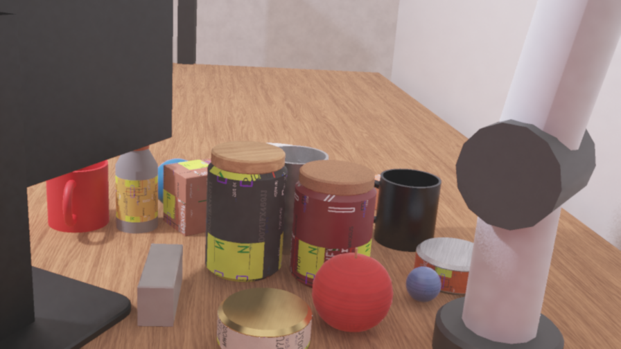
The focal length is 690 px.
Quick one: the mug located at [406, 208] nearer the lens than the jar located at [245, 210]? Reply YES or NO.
NO.
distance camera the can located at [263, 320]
59.6 cm.
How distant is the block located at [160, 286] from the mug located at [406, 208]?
32.9 cm.
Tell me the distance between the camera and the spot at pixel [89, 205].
82.6 cm.
